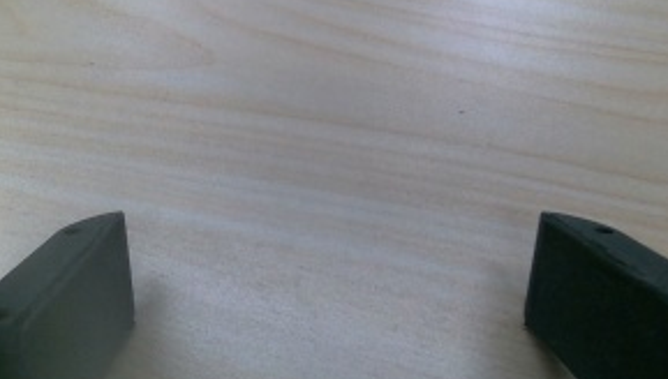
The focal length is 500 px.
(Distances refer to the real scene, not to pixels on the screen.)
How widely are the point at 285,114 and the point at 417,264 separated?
0.052 m

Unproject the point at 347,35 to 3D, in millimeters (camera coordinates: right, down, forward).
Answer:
(4, -45, 152)

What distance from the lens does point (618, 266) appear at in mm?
76

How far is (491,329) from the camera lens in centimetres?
11.2

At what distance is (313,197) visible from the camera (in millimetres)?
123

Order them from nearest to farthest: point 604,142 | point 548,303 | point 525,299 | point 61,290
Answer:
point 61,290 → point 548,303 → point 525,299 → point 604,142

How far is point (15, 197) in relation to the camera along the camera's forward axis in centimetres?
11.5

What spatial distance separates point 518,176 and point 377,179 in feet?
0.118

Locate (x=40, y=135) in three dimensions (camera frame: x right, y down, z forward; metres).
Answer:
(-0.076, -0.014, 0.124)

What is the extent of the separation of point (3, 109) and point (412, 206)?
0.362ft

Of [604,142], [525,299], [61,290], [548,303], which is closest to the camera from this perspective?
[61,290]

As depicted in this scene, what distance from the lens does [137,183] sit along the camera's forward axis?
4.73 inches

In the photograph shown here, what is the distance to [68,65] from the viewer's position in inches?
5.36

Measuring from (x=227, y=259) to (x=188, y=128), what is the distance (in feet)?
0.128

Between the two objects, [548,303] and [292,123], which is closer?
[548,303]

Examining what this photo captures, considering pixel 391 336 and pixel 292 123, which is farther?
pixel 292 123

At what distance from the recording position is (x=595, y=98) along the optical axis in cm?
14.8

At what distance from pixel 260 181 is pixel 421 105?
1.97 inches

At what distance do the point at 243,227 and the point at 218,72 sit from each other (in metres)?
0.049

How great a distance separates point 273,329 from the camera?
0.106m

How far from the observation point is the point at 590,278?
8.1 centimetres

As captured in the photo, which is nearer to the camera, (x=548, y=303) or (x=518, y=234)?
(x=548, y=303)

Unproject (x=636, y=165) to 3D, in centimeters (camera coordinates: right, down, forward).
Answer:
(7.8, -0.6, 13.8)
